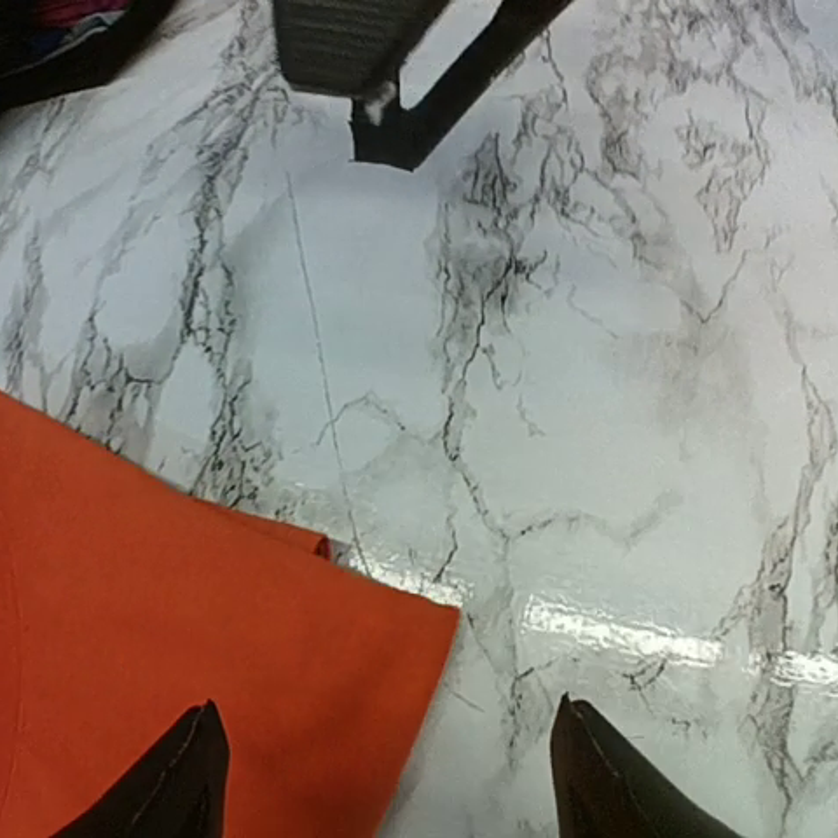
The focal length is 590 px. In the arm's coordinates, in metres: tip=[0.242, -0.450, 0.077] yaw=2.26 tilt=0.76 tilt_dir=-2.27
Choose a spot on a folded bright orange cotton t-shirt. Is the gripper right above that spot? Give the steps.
Folded bright orange cotton t-shirt: pixel (147, 648)
Where the gripper would land: (428, 692)
Offset right in the image: about -0.080 m
Offset up in the image: about 0.009 m
Image right, in the arm's axes = (cos(yaw), sin(yaw)) = (cos(2.26), sin(2.26)) = (-0.636, 0.772)
Image up, in the arm's axes = (-sin(yaw), cos(yaw)) = (-0.772, -0.636)
Move = offset right * image right + offset up * image up = -0.080 * (-0.636, 0.772) + 0.009 * (-0.772, -0.636) = (0.044, -0.067) m
Target = tip + move = (0.242, -0.450) + (0.044, -0.067) = (0.286, -0.517) m
Distance to move = sqrt(0.044^2 + (-0.067)^2) = 0.080 m
Lined up (within 0.02 m)? 0.080 >= 0.02, so no
